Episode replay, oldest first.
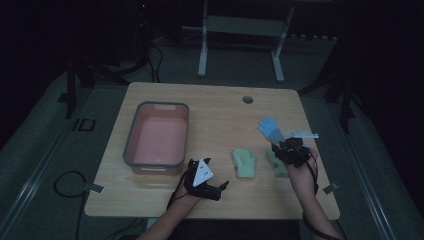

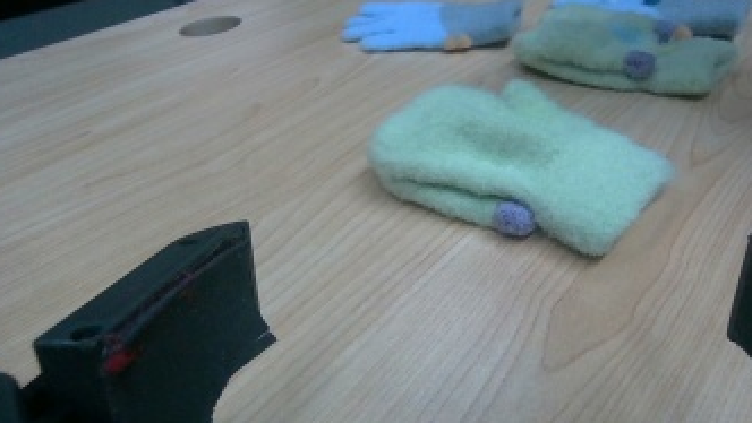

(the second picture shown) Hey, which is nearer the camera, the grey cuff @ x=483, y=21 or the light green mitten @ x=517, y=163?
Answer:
the light green mitten
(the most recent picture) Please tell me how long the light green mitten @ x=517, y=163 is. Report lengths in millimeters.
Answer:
110 mm
